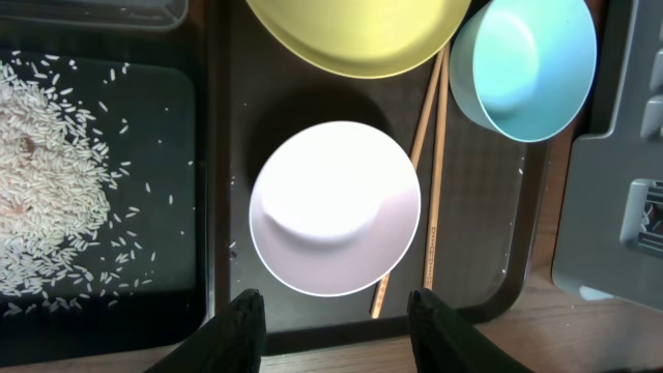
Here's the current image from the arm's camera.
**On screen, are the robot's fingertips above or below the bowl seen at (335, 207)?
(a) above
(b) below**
(b)

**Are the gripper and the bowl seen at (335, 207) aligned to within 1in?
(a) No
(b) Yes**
(a)

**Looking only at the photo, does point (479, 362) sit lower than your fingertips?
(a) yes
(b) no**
(a)

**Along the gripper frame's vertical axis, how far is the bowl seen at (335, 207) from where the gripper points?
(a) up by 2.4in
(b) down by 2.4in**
(b)

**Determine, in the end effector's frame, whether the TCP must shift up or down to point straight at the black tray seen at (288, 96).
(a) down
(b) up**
(b)

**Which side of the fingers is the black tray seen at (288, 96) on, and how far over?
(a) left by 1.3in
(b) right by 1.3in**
(a)

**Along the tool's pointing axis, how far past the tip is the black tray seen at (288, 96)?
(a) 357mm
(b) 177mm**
(b)

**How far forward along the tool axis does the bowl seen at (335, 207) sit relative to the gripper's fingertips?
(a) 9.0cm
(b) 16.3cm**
(b)

